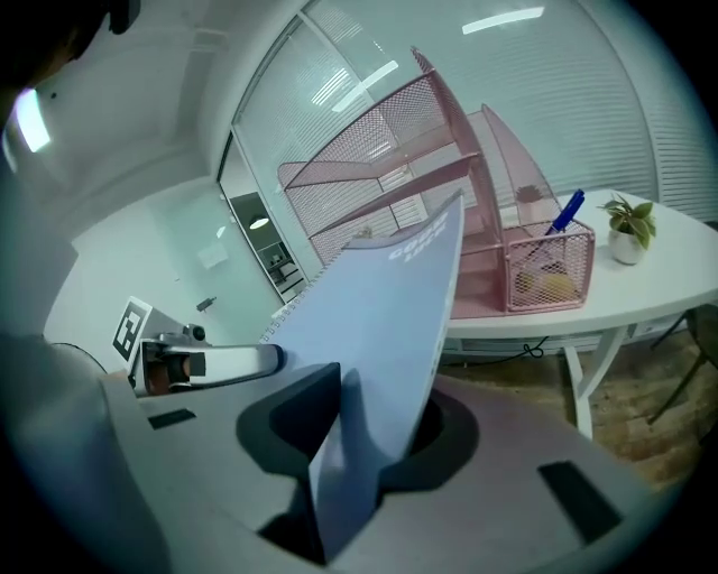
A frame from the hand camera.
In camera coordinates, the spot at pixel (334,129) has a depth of 0.67 meters.
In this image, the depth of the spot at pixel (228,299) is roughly 1.58 meters.
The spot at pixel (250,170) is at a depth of 1.12 meters.
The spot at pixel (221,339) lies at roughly 1.47 meters from the camera.
